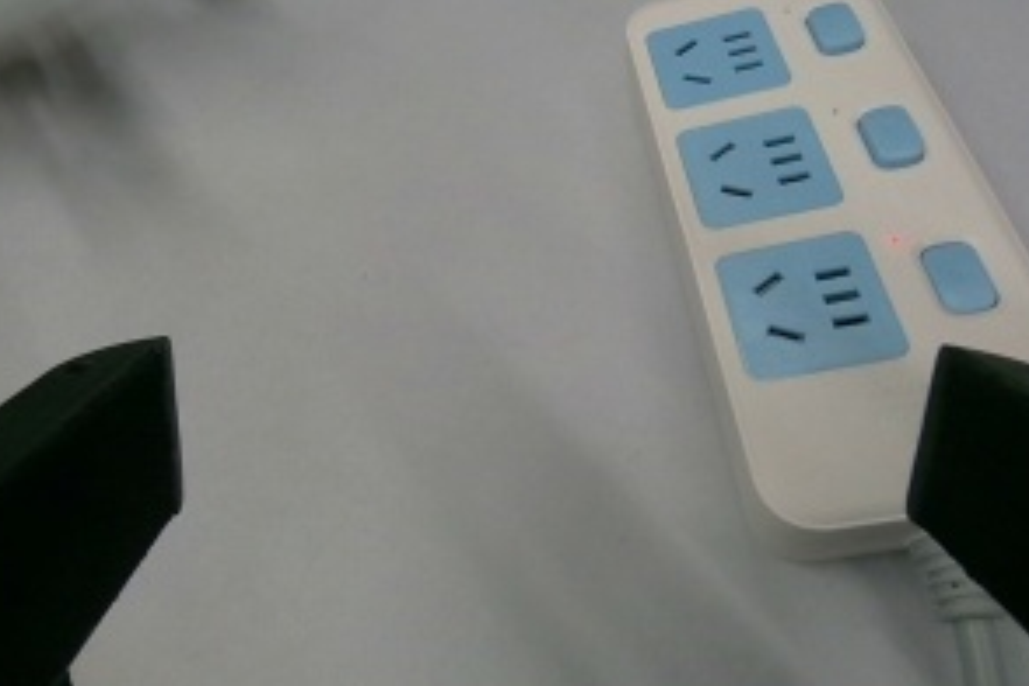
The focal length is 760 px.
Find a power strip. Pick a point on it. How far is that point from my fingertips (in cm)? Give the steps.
Where the fingertips would meet: pixel (524, 348), depth ≈ 11.2 cm
Power strip: pixel (859, 264), depth ≈ 17.3 cm
Ahead = object depth - fingertip depth = 17.3 - 11.2 = 6.1 cm
Right of the fingertips ≈ 8.2 cm
Down from the fingertips ≈ -1.6 cm
Total distance = √(ahead² + right² + down²) = √(6.1² + 8.2² + (-1.6)²) = 10.3 cm
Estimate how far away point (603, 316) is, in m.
0.217
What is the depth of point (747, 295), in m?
0.177
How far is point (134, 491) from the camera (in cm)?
8.1
